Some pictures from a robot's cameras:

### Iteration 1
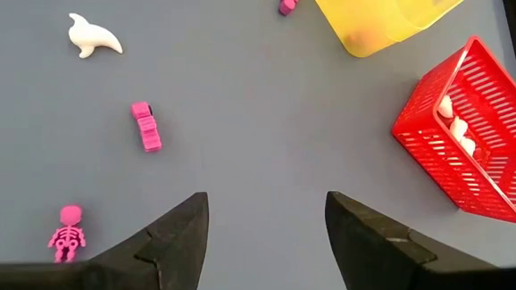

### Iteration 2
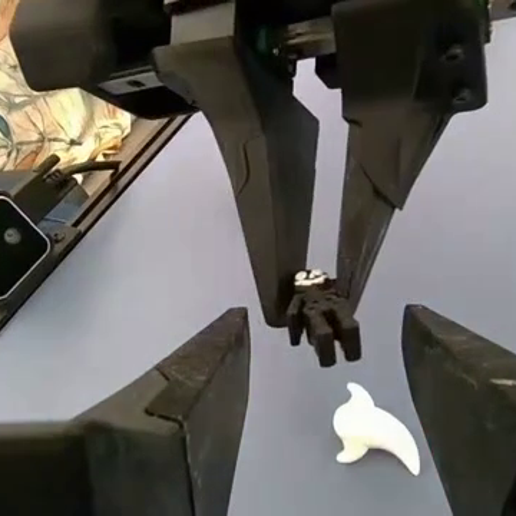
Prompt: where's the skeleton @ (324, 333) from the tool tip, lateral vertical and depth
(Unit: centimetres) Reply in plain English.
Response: 0.1 centimeters to the left, 0.2 centimeters up and 0.2 centimeters back in the hand's frame.

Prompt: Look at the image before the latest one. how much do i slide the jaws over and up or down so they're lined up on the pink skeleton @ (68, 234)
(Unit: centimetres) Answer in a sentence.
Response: I'd say 11.1 centimeters to the left and 4.3 centimeters down.

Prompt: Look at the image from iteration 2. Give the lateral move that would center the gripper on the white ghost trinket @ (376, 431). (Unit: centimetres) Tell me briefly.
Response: Something like 2.2 centimeters to the right.

